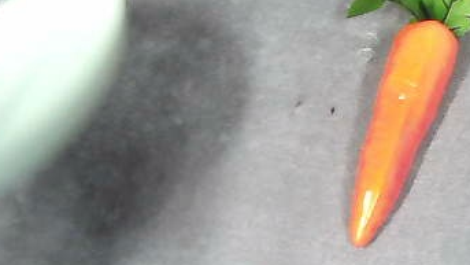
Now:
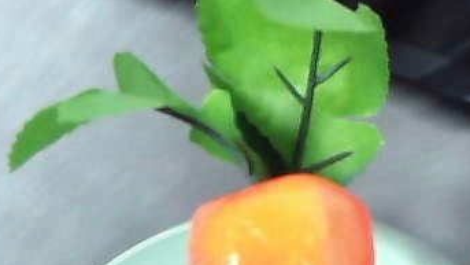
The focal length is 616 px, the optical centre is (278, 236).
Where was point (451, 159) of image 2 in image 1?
out of view
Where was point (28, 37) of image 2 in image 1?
out of view
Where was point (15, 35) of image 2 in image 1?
out of view
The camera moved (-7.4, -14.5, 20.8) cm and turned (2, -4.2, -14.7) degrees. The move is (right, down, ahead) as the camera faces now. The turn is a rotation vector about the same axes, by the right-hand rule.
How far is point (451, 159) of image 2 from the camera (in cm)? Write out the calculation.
Same point in image 1: out of view, so can't triangulate
Estimated depth: about 27.4 cm
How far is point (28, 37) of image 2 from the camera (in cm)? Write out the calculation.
Same point in image 1: out of view, so can't triangulate
Estimated depth: about 37.1 cm
